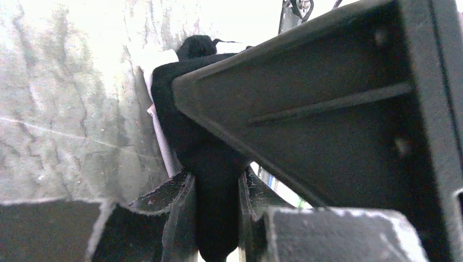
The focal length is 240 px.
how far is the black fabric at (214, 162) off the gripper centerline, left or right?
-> 0.1 centimeters left
